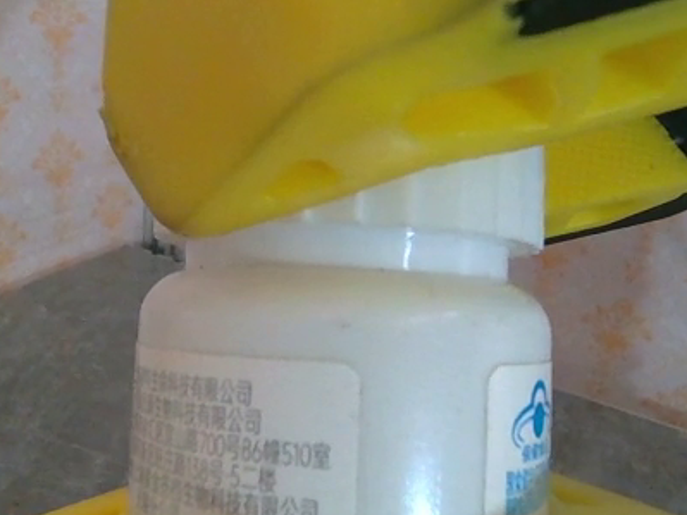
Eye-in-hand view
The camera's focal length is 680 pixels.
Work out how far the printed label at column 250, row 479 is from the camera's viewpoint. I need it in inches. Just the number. 2
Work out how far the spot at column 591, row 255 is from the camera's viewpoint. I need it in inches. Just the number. 24
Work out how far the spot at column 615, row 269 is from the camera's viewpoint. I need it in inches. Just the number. 23
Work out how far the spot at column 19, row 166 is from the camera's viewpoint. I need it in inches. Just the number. 23
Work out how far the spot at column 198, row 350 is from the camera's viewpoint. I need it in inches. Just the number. 2
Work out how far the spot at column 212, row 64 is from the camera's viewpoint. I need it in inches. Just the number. 2
